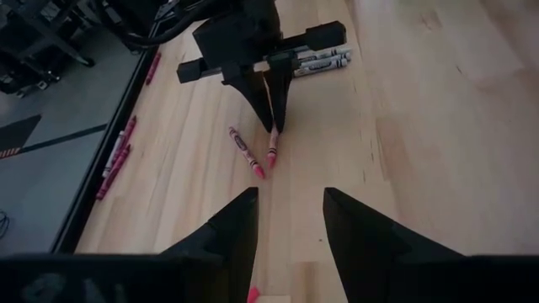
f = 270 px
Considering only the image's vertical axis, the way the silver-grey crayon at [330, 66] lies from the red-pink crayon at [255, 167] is up.
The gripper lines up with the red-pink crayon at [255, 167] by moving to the left.
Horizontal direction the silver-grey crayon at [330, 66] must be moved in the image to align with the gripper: left.
